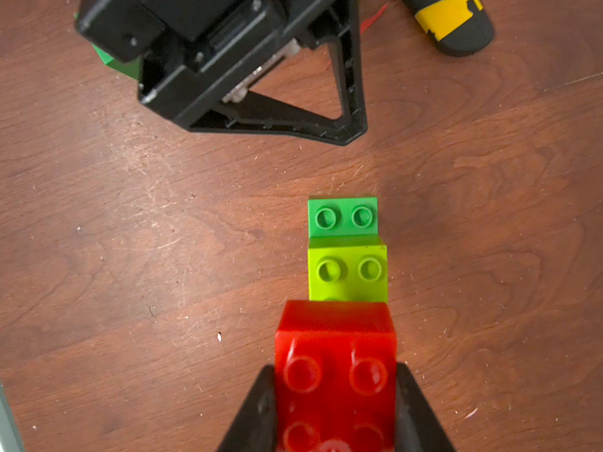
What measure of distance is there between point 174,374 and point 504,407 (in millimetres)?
256

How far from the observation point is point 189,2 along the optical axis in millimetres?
88

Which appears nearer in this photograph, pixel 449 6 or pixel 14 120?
pixel 449 6

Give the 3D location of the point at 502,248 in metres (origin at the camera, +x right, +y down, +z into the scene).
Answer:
(0.153, 0.015, 0.246)

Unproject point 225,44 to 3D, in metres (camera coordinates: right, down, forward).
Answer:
(-0.021, -0.046, 0.091)

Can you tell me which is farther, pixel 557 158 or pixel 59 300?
pixel 59 300

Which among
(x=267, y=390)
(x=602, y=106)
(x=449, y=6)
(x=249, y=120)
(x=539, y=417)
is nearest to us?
(x=267, y=390)

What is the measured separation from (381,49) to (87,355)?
0.967 feet

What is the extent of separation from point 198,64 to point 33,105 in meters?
0.215

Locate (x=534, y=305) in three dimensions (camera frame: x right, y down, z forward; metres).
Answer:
(0.181, 0.057, 0.252)

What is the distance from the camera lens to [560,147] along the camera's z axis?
9.08 inches

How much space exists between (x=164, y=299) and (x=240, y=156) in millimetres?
111

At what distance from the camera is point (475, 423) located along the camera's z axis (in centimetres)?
27.0

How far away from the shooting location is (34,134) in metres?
0.247

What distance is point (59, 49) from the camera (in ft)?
0.777

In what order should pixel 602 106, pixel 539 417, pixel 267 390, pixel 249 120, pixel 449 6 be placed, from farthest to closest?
pixel 539 417 > pixel 602 106 > pixel 449 6 > pixel 249 120 > pixel 267 390

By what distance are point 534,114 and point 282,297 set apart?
0.226m

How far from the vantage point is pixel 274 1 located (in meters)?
0.087

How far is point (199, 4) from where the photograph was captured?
0.292 feet

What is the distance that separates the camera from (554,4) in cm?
21.3

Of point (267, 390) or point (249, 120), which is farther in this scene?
point (249, 120)

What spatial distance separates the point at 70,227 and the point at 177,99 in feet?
0.666

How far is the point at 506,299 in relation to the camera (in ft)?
0.828
